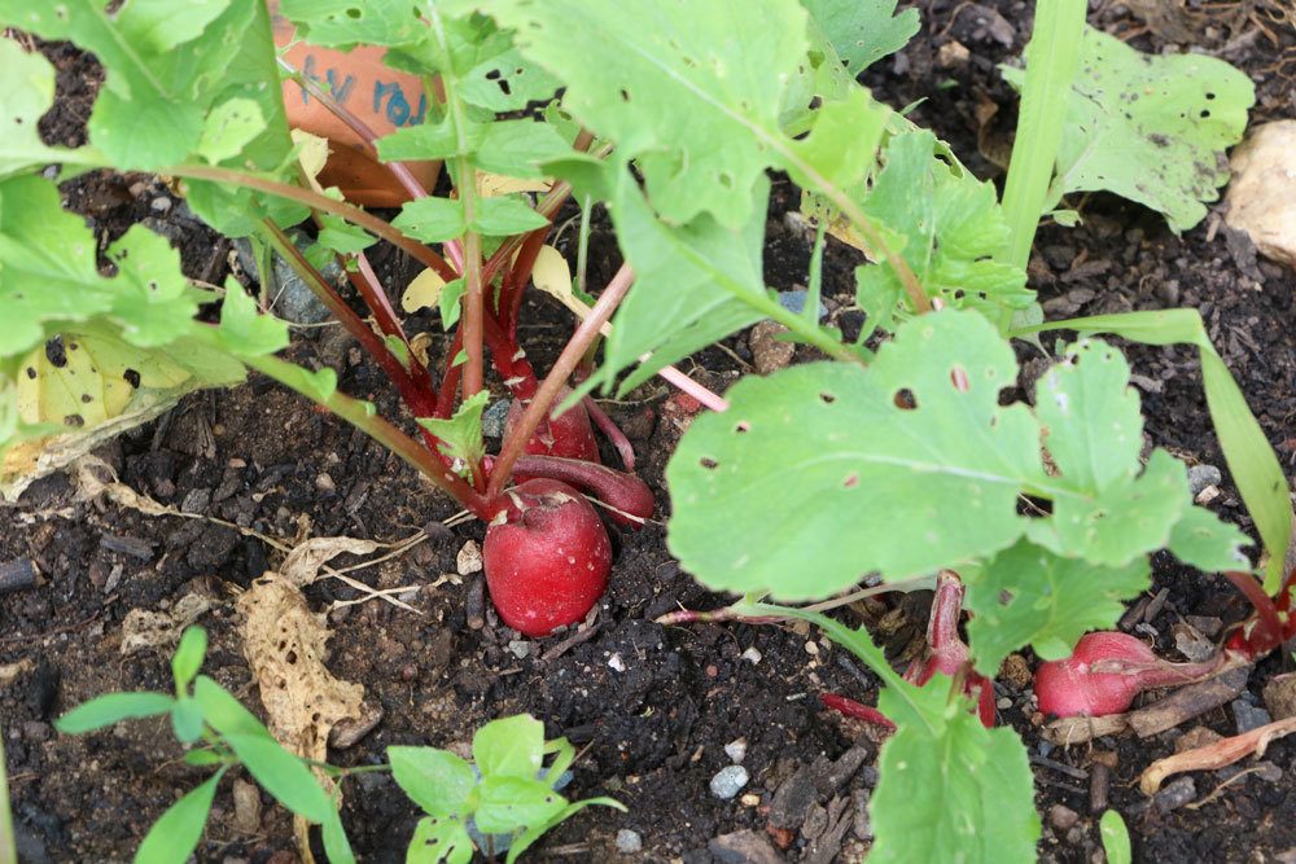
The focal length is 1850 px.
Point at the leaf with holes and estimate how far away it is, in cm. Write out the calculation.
Location: (858, 466)
Opposite edges: (669, 536), (1027, 409)
Span in the image = √((1027 − 669)² + (536 − 409)²) = 380 px
Actual span ≈ 6.8 cm
Distance = focal length × actual span / span in the image = 1850 × 6.8 / 380 = 33.1 cm
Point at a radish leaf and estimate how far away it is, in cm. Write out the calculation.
Location: (1148, 126)
Opposite edges: (1008, 82), (1239, 136)
Span in the image = √((1239 − 1008)² + (136 − 82)²) = 237 px
Actual span ≈ 6.3 cm
Distance = focal length × actual span / span in the image = 1850 × 6.3 / 237 = 49.2 cm
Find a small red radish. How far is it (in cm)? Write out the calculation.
Location: (1108, 675)
Opposite edges: (1036, 688), (1222, 657)
Span in the image = √((1222 − 1036)² + (688 − 657)²) = 189 px
Actual span ≈ 4.1 cm
Distance = focal length × actual span / span in the image = 1850 × 4.1 / 189 = 40.1 cm
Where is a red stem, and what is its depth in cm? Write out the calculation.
Location: (559, 378)
Opposite edges: (489, 495), (629, 267)
Span in the image = √((629 − 489)² + (495 − 267)²) = 268 px
Actual span ≈ 5.7 cm
Distance = focal length × actual span / span in the image = 1850 × 5.7 / 268 = 39.3 cm
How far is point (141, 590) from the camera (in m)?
0.413
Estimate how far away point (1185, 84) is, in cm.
49.2
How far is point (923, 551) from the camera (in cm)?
31.2
